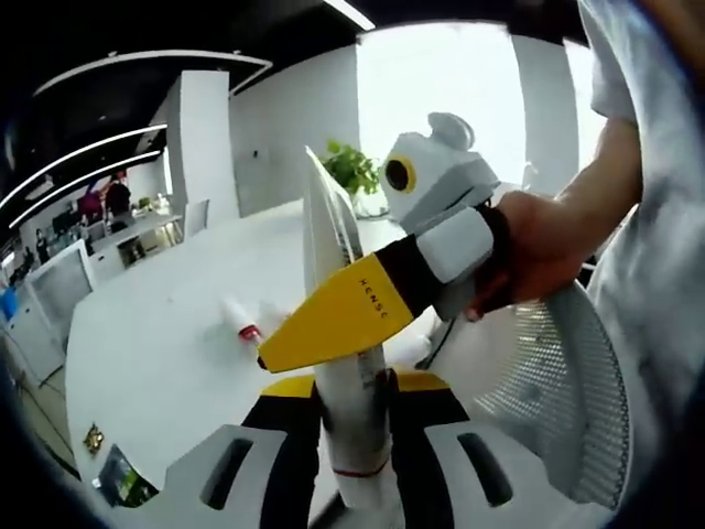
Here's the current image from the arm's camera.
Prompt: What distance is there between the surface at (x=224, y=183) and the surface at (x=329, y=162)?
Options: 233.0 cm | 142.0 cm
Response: 233.0 cm

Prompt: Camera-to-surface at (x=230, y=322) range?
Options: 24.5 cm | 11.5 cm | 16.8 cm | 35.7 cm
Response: 35.7 cm

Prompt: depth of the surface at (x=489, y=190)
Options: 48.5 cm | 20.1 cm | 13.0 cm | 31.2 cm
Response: 13.0 cm

